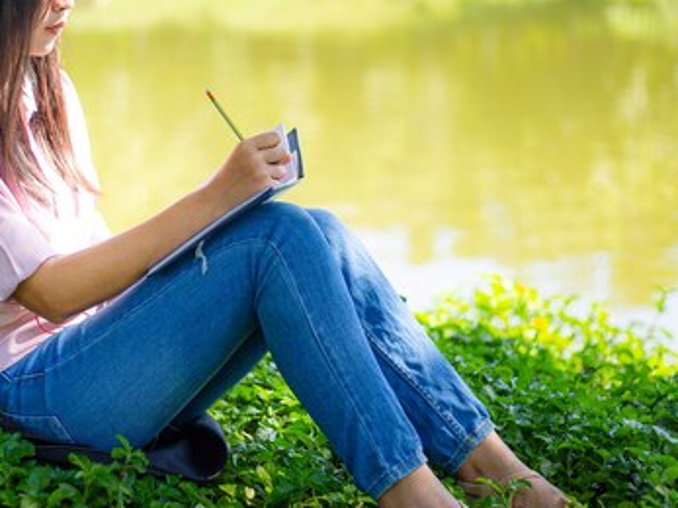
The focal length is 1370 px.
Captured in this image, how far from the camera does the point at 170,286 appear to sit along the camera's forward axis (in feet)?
7.12

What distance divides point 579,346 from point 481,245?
5.51 feet

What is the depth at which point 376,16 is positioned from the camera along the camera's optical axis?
1645 cm

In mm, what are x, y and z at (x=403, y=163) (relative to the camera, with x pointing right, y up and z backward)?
(345, 488, -7359)

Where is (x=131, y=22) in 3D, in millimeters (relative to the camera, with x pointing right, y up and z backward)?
(-2405, 2689, -15782)

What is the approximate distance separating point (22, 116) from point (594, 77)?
28.0 feet

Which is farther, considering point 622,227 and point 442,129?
point 442,129

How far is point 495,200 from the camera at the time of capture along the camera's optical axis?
649 centimetres

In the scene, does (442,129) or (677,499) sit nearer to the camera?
(677,499)

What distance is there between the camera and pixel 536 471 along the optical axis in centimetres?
263

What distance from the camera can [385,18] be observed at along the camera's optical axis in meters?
16.2

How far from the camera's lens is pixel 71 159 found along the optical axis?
8.32 ft

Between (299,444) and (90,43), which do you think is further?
(90,43)

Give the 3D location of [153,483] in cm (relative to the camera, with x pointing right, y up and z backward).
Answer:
(-32, -39, -233)

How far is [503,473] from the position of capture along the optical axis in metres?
2.36

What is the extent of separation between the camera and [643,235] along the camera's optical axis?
18.9 feet

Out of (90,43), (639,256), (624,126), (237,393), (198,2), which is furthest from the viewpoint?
(198,2)

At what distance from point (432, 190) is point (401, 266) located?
1432 millimetres

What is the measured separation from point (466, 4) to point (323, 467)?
16.5 metres

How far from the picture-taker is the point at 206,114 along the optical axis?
902 cm

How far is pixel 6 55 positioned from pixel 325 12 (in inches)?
597

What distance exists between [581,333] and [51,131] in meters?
1.88

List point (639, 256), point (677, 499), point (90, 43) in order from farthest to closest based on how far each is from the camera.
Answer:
point (90, 43) → point (639, 256) → point (677, 499)
